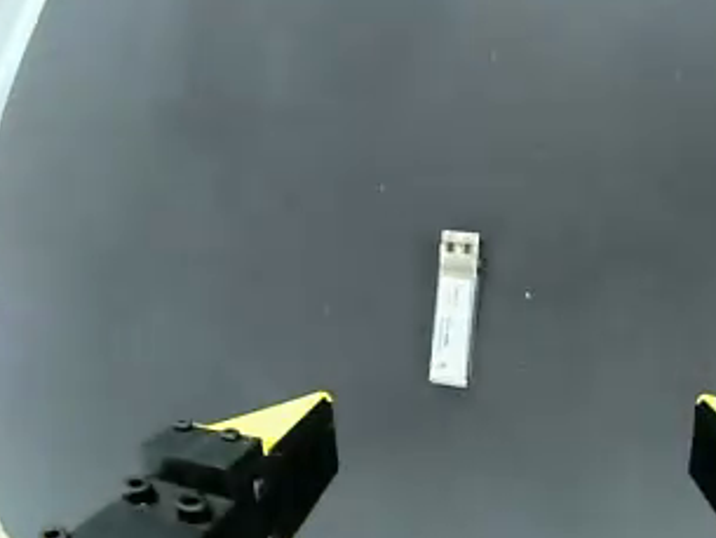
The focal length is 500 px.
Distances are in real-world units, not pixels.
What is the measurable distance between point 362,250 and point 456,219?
0.039 meters

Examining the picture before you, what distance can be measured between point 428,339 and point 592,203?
0.078 metres

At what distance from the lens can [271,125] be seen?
21.9cm

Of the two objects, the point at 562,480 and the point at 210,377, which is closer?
the point at 562,480

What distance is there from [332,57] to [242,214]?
8.0 centimetres

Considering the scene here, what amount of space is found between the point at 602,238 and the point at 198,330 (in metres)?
0.180

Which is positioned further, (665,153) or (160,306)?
(160,306)

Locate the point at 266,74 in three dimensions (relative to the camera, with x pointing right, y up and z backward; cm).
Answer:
(-4.8, 9.0, -22.4)

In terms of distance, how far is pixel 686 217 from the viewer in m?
0.143

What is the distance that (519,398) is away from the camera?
0.163m

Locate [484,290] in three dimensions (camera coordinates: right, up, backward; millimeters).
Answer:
(45, -8, -174)

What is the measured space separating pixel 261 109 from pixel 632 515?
0.754ft

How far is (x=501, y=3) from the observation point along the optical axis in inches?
7.03

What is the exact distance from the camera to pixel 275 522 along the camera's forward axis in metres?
0.083

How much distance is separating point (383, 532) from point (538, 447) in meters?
0.073

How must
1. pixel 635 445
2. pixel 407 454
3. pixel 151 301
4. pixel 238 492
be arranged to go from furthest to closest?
pixel 151 301 → pixel 407 454 → pixel 635 445 → pixel 238 492

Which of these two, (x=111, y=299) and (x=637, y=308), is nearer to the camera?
(x=637, y=308)

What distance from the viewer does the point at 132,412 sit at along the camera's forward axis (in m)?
0.244

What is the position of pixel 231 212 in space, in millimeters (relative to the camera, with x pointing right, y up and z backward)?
(-60, 24, -223)

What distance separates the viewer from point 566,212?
0.531ft

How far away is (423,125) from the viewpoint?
188 mm

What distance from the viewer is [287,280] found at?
20.7cm

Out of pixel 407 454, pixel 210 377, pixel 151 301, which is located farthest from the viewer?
pixel 151 301
